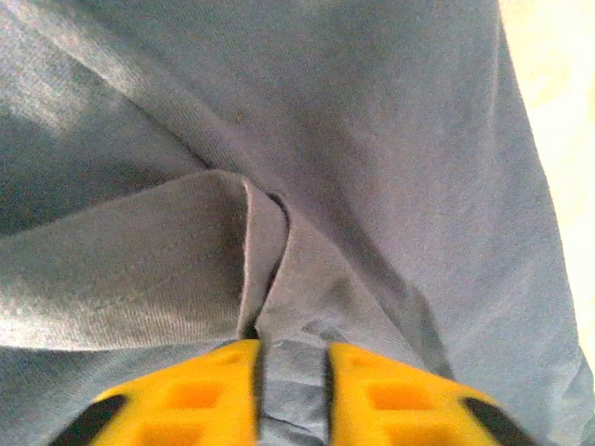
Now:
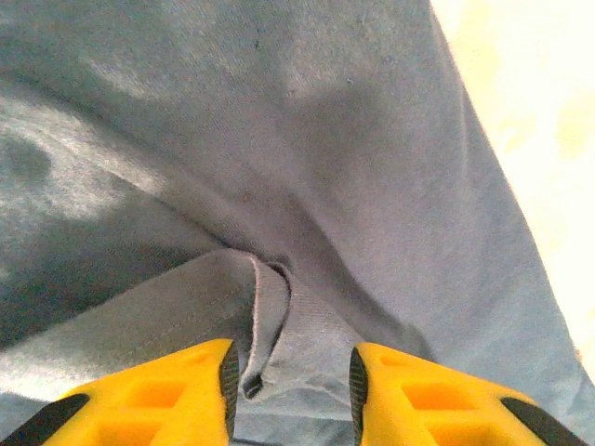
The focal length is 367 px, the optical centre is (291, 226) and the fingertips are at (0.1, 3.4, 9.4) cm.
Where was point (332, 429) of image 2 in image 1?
[319, 398]
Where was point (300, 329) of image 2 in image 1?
[300, 268]
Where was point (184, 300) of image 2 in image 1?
[159, 229]
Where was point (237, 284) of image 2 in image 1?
[225, 212]
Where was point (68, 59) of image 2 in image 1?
out of view
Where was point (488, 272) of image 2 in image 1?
[502, 239]
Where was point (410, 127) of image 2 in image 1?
[438, 51]
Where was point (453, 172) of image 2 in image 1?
[478, 116]
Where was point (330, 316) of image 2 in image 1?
[334, 257]
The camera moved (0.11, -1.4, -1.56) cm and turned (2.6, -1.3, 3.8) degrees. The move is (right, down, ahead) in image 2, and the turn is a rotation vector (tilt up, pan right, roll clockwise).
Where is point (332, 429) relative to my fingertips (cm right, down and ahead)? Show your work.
In image 1: (319, 398)
Lens distortion: small, but the shift is too small to rely on once the turn is undone
Estimated depth: about 16.6 cm
Right of the camera = (x - centre x) * depth / focal length = (332 - 291) * 16.6 / 367 = 1.9 cm
Down from the camera = (y - centre y) * depth / focal length = (429 - 226) * 16.6 / 367 = 9.2 cm
From the fingertips = (right, down, depth) - fingertips = (1.9, 9.2, 16.6) - (0.1, 3.4, 9.4) = (1.8, 5.8, 7.2) cm
Between the fingers? no
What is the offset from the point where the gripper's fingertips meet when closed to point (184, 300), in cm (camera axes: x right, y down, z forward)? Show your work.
In image 1: (159, 229)
Lens distortion: small
Corrected for the turn = (159, 229) rotated by (-2.6, 1.3, -3.8) degrees = (169, 254)
Disparity in y = 254 - 300 = -46 px
Pixels from centre = 254 - 226 = 28 px
Depth = (focal length * move down - pixels from centre * move ahead) / disparity = (367 * (-1.4) - 28 * (-1.56)) / (-46) = (-513.8 - (-43.68)) / (-46) = -470.12 / (-46) = 10.2 cm
Right of the camera = (x - centre x) * depth / focal length = (184 - 291) * 10.2 / 367 = -3.0 cm
Down from the camera = (y - centre y) * depth / focal length = (300 - 226) * 10.2 / 367 = 2.1 cm
From the fingertips = (right, down, depth) - fingertips = (-3.0, 2.1, 10.2) - (0.1, 3.4, 9.4) = (-3.1, -1.3, 0.8) cm
Between the fingers? maybe
